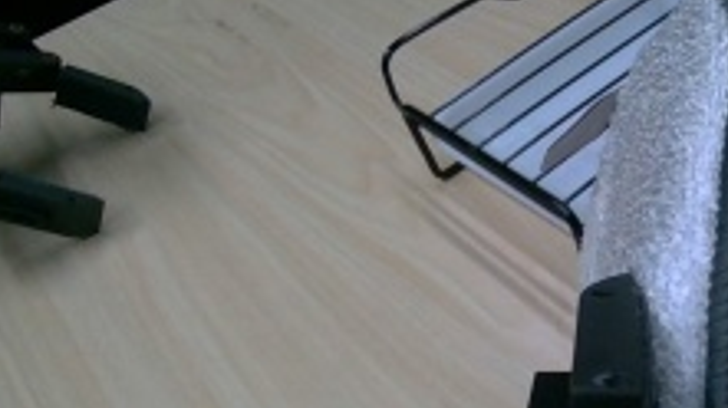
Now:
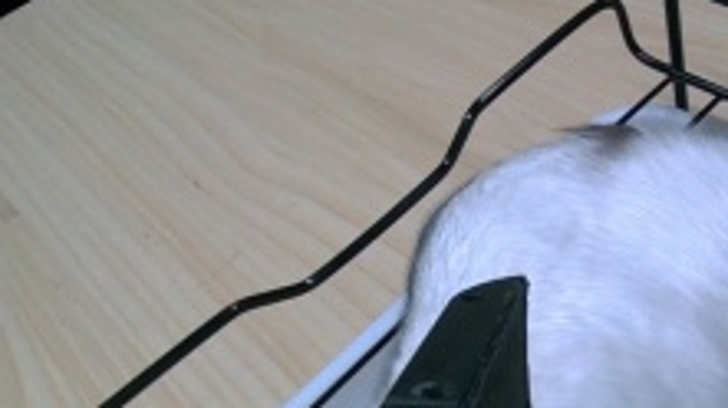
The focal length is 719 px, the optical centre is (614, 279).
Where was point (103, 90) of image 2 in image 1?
out of view
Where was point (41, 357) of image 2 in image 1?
[322, 84]
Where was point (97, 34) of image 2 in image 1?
out of view
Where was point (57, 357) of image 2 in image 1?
[333, 84]
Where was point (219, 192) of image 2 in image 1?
[424, 10]
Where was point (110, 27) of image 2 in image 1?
out of view
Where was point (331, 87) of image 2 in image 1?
out of view
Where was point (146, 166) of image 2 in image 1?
out of view
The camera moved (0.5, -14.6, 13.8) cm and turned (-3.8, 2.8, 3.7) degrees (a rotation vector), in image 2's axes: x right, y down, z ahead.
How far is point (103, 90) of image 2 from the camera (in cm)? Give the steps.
Same point in image 1: out of view, so can't triangulate
Estimated depth ≈ 32.0 cm
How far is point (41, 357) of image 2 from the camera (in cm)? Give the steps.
Same point in image 1: (322, 84)
Lens distortion: too large to triangulate
Estimated depth ≈ 23.6 cm
